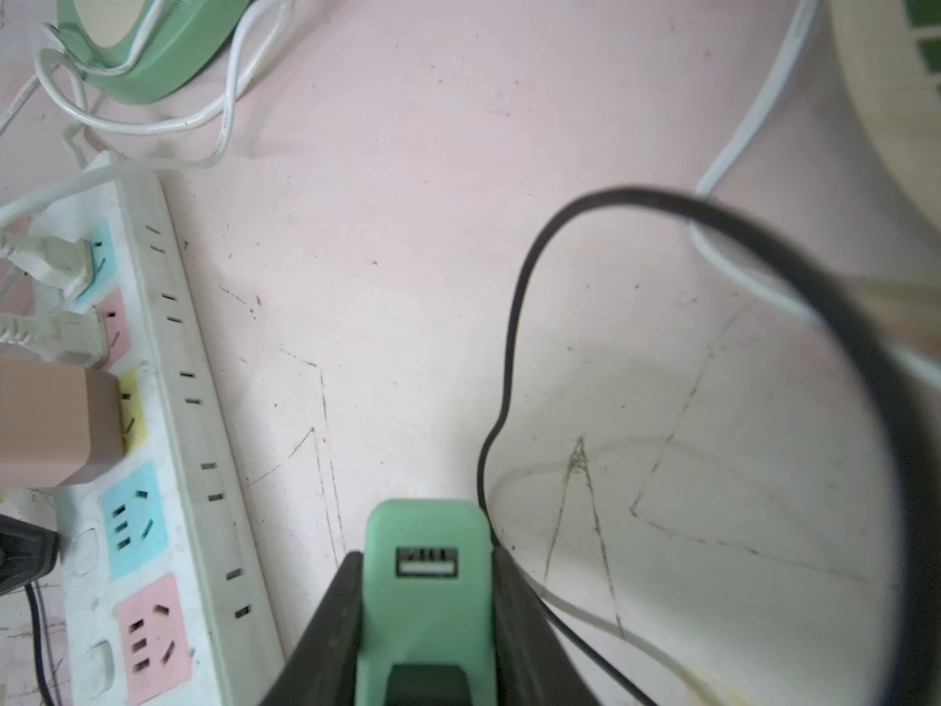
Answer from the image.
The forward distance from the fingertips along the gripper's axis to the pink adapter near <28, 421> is 5.2 centimeters.
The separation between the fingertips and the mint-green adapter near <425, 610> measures 1.8 centimeters.
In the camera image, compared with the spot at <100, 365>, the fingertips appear lower.
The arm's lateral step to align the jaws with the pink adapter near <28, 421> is 14.2 centimeters to the left.
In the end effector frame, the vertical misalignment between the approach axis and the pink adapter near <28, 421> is 0.3 centimeters up.
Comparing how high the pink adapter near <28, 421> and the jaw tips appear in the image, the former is higher.
